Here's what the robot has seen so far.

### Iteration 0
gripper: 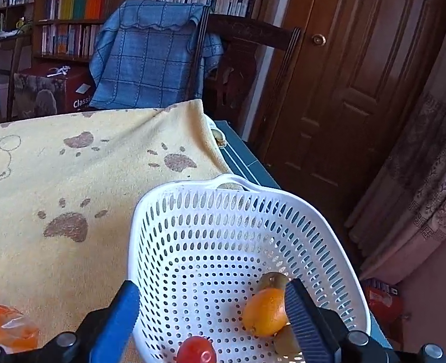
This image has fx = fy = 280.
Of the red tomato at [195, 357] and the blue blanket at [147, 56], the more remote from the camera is the blue blanket.

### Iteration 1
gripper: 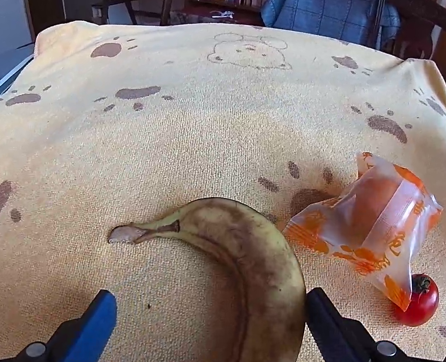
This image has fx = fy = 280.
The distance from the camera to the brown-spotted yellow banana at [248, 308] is 10.6 centimetres.
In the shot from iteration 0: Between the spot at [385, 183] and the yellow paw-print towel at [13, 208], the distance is 138.7 centimetres.

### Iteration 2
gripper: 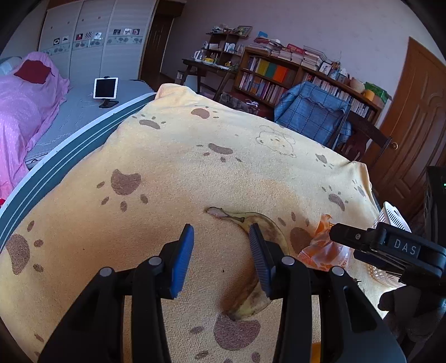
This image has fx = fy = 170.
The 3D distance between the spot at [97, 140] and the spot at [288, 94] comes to 139.9 centimetres.
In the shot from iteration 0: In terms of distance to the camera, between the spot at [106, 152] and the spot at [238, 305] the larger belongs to the spot at [106, 152].
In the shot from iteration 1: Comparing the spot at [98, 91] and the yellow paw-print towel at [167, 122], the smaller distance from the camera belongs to the yellow paw-print towel at [167, 122].
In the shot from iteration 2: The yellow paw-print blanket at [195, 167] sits 22.8 centimetres from the camera.
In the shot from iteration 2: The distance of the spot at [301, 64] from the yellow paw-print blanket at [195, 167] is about 160.1 centimetres.
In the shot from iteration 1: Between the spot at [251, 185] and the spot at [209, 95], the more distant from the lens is the spot at [209, 95].
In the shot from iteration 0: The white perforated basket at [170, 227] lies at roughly 22.8 centimetres from the camera.
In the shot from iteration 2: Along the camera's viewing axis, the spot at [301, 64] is 115.7 centimetres out.
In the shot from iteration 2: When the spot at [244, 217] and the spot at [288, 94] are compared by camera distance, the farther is the spot at [288, 94].
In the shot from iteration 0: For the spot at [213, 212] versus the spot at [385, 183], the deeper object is the spot at [385, 183].
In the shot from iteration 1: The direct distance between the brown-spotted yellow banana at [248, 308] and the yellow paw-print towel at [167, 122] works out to 14.7 centimetres.
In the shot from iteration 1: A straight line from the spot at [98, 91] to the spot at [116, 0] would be 299.1 centimetres long.
